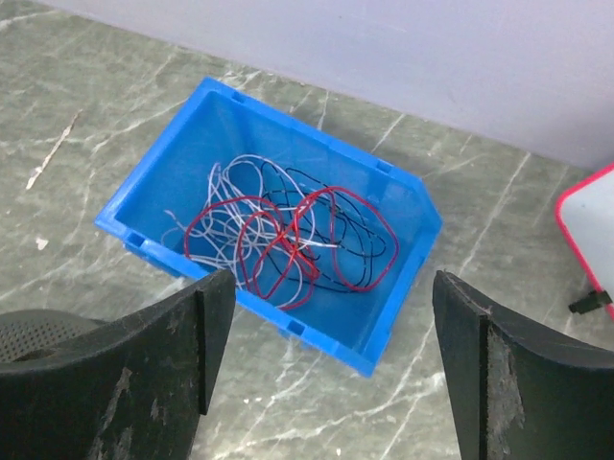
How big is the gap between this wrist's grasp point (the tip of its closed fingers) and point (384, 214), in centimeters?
24.9

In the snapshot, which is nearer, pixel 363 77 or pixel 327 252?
pixel 327 252

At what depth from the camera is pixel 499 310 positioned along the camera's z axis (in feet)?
0.315

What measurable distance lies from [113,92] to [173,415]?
19.06 inches

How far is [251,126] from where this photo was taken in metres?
0.381

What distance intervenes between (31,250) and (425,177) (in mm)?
410

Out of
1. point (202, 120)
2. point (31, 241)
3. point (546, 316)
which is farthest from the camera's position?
point (31, 241)

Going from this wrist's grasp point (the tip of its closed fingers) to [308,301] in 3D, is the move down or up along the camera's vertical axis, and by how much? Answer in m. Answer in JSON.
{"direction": "down", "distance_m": 0.051}

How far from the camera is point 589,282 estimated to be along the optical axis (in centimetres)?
40.0

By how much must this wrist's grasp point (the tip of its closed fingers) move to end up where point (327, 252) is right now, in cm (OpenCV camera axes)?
(1.2, 0.5, 27.1)

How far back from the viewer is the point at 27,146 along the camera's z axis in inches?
18.87

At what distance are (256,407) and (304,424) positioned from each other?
46mm

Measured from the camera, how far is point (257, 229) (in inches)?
16.71

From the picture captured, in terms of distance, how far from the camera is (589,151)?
421 millimetres

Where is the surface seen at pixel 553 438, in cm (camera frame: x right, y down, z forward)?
(3.8, 3.2, 6.0)

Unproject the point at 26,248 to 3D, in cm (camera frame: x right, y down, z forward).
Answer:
(-27.8, 1.9, 44.1)

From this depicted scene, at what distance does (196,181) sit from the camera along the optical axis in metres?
0.394

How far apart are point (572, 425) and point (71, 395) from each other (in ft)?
0.239

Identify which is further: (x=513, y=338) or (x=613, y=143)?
(x=613, y=143)

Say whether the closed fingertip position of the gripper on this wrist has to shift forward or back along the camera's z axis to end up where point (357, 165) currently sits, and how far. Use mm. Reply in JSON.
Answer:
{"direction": "forward", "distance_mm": 192}

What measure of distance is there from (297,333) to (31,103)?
16.71 inches

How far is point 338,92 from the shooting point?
0.488 metres

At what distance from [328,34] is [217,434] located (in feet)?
1.294

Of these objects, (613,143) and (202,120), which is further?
(613,143)

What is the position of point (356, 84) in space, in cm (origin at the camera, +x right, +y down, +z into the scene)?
(5.7, -16.5, 46.7)

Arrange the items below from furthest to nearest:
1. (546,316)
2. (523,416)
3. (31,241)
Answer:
(31,241) → (546,316) → (523,416)

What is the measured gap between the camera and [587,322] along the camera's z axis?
388 millimetres
